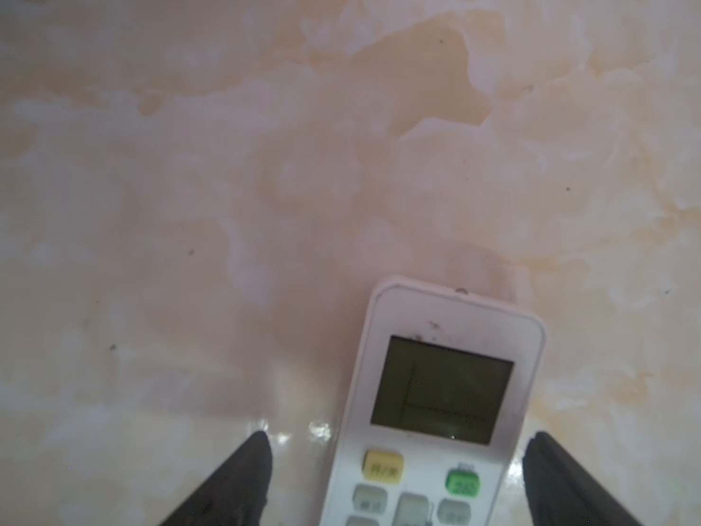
Relative to the gripper, where exactly is the screen remote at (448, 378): left/right, above/below, ahead/behind (cm)? A rough figure will do. Digits only. Positive means right and up and forward.
=> (2, 2, 1)
